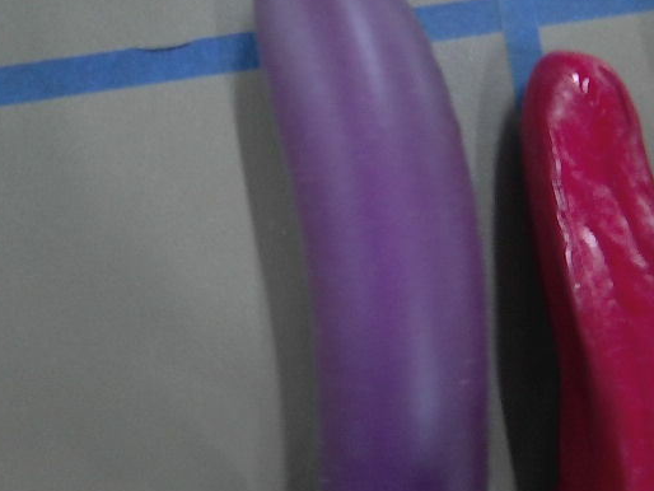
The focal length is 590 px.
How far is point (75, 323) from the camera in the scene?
154 mm

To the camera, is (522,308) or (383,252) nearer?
(383,252)

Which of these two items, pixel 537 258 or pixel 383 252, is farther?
pixel 537 258

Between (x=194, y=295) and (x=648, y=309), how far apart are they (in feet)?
0.362

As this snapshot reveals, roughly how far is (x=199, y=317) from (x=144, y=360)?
18 mm

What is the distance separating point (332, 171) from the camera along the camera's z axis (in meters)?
0.129

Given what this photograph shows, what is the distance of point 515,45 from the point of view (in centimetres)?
16.3

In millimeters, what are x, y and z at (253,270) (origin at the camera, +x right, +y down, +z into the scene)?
(-20, 7, 158)

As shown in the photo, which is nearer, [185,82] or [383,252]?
[383,252]

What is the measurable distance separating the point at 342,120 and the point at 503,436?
98 millimetres

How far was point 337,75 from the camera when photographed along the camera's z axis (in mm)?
127

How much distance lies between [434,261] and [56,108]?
105mm

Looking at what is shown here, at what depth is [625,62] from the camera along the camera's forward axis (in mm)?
165

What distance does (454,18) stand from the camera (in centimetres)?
16.1

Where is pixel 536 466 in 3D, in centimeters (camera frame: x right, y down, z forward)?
(5.8, 6.1, 16.4)

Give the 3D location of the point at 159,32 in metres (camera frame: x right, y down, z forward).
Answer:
(-0.044, -0.056, 0.155)

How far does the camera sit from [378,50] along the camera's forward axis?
127 millimetres

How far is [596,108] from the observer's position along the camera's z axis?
0.463 ft

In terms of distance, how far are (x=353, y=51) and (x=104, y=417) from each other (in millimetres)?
111

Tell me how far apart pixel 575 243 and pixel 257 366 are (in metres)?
0.086

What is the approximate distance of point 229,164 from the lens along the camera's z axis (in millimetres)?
157
